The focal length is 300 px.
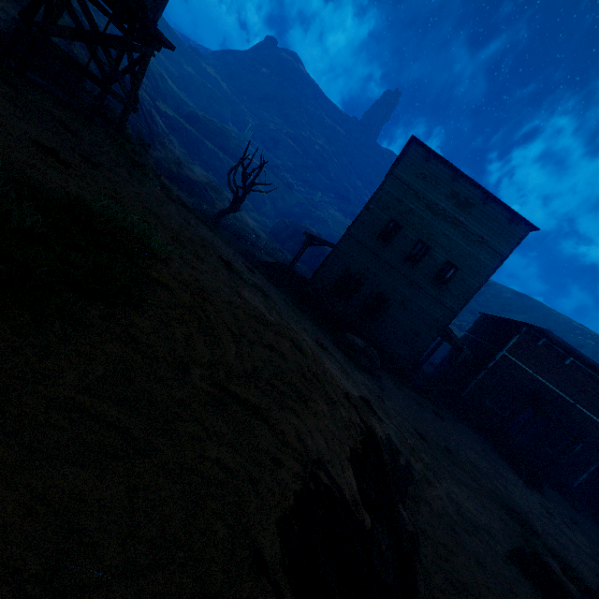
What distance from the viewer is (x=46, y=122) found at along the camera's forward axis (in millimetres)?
6910

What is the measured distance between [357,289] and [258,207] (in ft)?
165

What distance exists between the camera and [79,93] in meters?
13.0

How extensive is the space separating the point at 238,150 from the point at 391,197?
52.7 meters

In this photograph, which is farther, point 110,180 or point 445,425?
point 445,425

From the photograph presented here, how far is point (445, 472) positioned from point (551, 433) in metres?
13.6

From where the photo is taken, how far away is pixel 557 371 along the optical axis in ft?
59.3

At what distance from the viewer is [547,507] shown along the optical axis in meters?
14.0

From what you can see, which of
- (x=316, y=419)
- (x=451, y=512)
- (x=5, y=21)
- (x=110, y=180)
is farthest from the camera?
(x=5, y=21)

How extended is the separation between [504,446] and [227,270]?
62.2 feet

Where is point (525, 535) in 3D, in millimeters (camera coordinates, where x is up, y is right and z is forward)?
(-7564, 7234, 9586)

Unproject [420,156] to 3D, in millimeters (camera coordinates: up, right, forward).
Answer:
(7819, 6639, 16406)

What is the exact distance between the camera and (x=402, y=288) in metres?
17.5

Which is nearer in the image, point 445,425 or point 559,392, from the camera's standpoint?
point 445,425

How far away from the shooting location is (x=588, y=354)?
164 feet

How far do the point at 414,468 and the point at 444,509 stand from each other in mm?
1215

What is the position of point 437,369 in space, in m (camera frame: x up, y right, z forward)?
(-6.08, 12.03, 26.11)

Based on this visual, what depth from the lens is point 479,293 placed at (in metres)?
66.4

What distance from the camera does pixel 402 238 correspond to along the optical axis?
56.1ft

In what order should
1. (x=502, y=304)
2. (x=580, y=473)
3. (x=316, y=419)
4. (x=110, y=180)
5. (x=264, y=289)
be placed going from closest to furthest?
(x=316, y=419) → (x=110, y=180) → (x=264, y=289) → (x=580, y=473) → (x=502, y=304)

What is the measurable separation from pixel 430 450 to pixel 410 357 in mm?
7598

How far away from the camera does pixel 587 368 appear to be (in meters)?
17.7
